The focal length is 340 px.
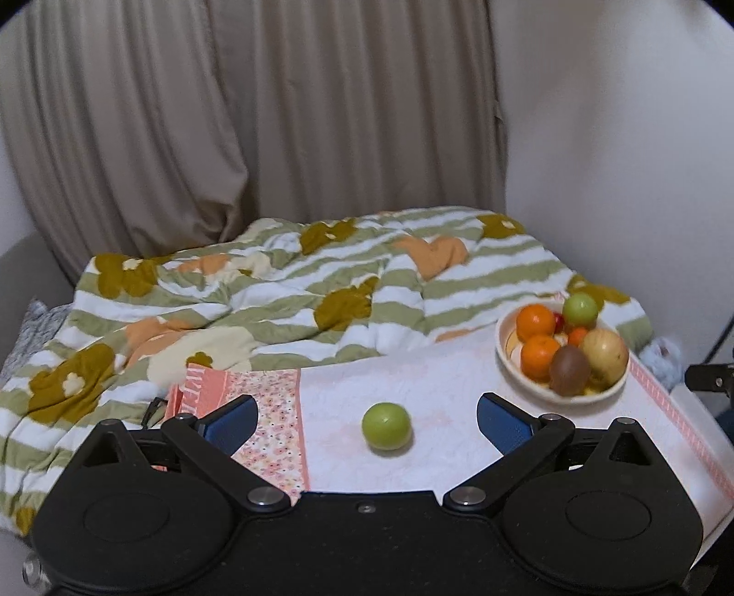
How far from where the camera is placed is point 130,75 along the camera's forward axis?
799mm

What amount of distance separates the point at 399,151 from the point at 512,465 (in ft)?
4.916

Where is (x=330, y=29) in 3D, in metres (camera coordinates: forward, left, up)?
(0.967, 0.140, 1.130)

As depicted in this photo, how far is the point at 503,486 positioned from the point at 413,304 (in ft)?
2.538

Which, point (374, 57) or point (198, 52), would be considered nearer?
point (198, 52)

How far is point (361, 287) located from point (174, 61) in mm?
1109

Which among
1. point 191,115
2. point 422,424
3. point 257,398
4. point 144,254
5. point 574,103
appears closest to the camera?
point 422,424

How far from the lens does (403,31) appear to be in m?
1.003

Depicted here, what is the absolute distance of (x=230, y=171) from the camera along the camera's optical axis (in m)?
1.139

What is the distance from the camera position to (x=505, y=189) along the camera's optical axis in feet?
4.571

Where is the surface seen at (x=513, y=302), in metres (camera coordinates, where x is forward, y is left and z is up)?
(0.766, -0.348, 0.041)

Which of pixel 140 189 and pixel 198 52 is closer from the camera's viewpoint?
pixel 198 52

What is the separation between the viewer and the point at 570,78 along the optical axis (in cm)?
76.1

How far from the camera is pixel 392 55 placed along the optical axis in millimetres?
1075

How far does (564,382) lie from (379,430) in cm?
21.2

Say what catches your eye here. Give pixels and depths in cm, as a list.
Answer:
- pink-bordered white towel [413,381]: 43.5 cm
- small round green fruit [386,425]: 33.8 cm

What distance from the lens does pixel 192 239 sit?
1274mm

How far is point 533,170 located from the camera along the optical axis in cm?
115.6
